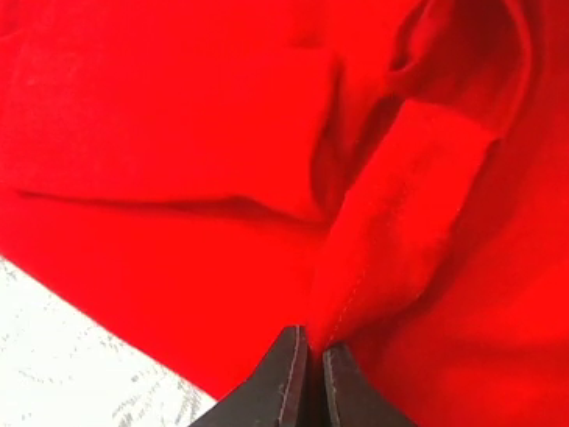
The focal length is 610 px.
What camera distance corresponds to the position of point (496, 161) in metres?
0.189

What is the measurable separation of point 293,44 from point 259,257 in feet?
0.255

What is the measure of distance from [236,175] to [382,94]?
0.186 ft

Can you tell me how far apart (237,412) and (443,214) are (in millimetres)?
90

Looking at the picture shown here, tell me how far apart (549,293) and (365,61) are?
0.098 meters

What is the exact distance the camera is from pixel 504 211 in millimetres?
183

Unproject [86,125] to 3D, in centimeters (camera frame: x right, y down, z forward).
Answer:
(-7.9, -3.5, 25.4)

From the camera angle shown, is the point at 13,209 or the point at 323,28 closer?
the point at 323,28

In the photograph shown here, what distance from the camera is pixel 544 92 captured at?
18.7cm

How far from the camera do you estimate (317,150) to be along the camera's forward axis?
20.4 cm

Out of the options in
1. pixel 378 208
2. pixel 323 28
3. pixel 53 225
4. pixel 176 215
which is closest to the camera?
pixel 378 208

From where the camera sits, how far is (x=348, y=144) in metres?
0.208

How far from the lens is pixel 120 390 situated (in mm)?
250

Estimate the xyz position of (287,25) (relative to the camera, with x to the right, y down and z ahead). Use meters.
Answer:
(0.002, -0.068, 0.229)

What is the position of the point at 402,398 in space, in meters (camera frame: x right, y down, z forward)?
(0.035, 0.054, 0.175)

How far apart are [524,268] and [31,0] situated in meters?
0.259

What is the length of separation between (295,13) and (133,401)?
0.536ft

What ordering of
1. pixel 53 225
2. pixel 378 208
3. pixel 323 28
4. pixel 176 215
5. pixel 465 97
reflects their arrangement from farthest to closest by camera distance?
pixel 53 225 → pixel 176 215 → pixel 323 28 → pixel 465 97 → pixel 378 208

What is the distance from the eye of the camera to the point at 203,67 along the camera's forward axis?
0.239 m

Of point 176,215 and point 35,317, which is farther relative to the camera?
point 35,317

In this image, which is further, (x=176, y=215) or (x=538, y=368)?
(x=176, y=215)

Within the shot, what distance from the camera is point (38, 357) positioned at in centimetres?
27.4

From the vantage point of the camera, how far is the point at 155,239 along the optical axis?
24.6 cm
